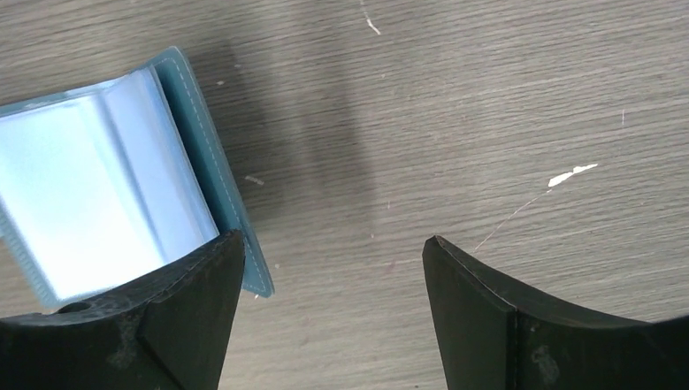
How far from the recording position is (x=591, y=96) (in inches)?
7.57

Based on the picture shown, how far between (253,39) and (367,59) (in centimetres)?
5.5

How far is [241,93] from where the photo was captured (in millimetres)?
187

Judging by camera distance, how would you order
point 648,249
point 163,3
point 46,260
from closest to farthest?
point 163,3 → point 46,260 → point 648,249

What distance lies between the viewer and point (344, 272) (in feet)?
0.72

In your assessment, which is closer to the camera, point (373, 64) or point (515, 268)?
point (373, 64)

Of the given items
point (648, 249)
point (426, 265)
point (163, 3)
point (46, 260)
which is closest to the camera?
point (426, 265)

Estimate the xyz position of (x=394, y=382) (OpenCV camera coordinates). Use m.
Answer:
(0.032, 0.122, 0.246)

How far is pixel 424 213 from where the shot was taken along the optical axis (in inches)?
8.25

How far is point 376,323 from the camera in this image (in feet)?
0.76

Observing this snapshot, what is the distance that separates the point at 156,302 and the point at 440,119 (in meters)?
0.16

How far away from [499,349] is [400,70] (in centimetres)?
14.1

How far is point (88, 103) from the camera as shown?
0.571 feet

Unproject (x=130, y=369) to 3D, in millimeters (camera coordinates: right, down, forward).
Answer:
(-39, 32, 69)

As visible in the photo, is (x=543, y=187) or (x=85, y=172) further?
(x=543, y=187)

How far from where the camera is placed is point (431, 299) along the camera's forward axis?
0.456 ft

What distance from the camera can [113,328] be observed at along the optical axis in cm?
6.4

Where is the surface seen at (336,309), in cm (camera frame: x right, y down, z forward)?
(-0.5, 6.9, 22.7)

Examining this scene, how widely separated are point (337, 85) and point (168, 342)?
0.458ft

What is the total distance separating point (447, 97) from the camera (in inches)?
7.51

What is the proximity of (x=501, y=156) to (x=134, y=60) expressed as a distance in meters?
0.19

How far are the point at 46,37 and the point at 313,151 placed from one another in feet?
0.44

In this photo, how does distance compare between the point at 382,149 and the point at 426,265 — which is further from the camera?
the point at 382,149
